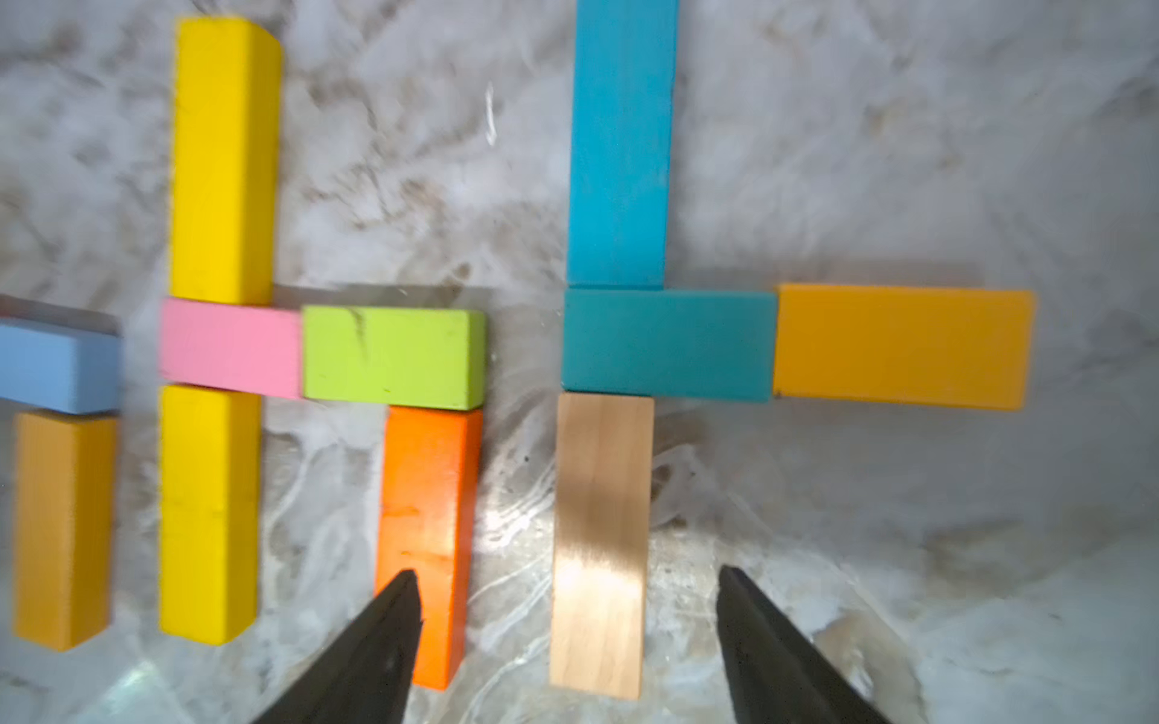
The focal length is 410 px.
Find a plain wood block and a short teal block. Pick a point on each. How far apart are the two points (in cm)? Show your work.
Plain wood block: at (599, 501), depth ~ 12.5 cm
Short teal block: at (665, 345), depth ~ 11.8 cm
Difference across the image ~ 4.8 cm
Depth difference = 12.5 - 11.8 = 0.7 cm
Total distance = sqrt(difference across the image**2 + depth difference**2) = sqrt(4.8**2 + 0.7**2) = 4.9 cm
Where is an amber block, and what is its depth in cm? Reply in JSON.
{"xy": [903, 348], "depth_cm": 10.8}
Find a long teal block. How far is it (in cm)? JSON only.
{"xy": [621, 143], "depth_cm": 11.7}
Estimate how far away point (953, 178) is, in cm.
11.5
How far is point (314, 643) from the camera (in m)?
0.16
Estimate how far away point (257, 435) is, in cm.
15.7
